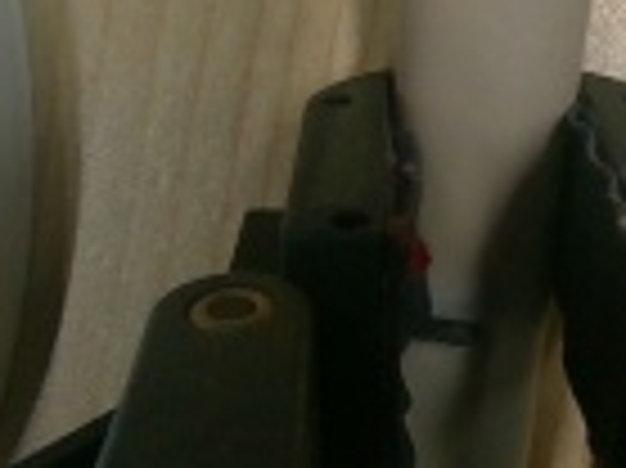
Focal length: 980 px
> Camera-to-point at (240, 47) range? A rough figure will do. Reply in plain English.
Somewhere near 4 in.
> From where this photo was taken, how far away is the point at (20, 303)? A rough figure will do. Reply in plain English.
5 in, roughly.
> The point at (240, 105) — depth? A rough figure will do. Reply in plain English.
4 in from the camera.
